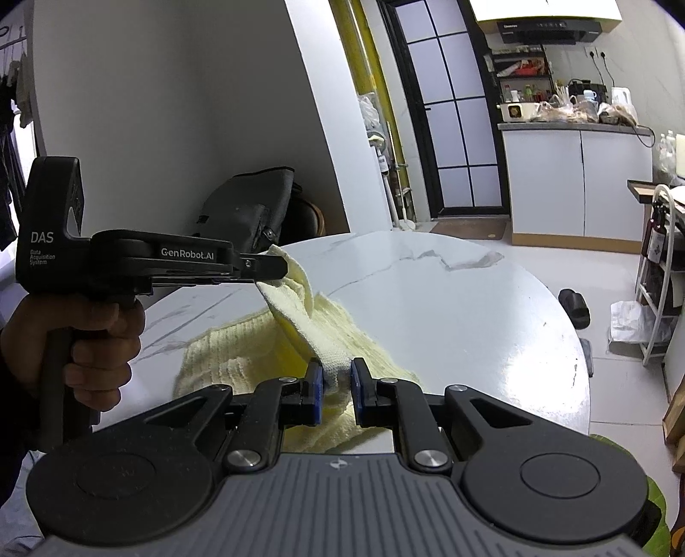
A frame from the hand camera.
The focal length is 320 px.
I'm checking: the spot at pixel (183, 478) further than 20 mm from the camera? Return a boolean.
true

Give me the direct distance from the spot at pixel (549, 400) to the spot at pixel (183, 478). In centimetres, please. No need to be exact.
20 cm

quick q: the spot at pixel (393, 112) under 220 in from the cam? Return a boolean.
true

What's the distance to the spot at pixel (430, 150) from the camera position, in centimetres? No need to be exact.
232 cm

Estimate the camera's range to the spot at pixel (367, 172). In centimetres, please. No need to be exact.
102 cm

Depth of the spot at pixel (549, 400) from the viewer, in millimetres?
155 mm

